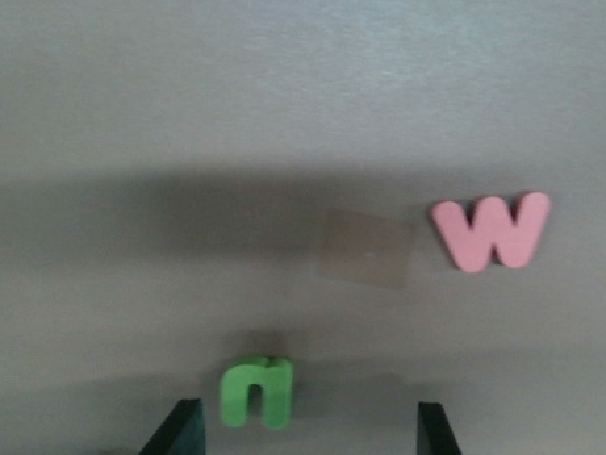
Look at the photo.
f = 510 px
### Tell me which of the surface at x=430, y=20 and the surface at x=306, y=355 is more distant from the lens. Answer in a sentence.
Between the surface at x=306, y=355 and the surface at x=430, y=20, the one that lies farther from the camera is the surface at x=306, y=355.

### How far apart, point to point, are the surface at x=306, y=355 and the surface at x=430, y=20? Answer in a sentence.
The surface at x=306, y=355 and the surface at x=430, y=20 are 4.6 inches apart.

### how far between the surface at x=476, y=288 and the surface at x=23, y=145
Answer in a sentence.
The Euclidean distance from the surface at x=476, y=288 to the surface at x=23, y=145 measures 6.1 inches.

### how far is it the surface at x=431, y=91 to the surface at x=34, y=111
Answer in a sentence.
The estimated distance from the surface at x=34, y=111 to the surface at x=431, y=91 is 5.0 inches.

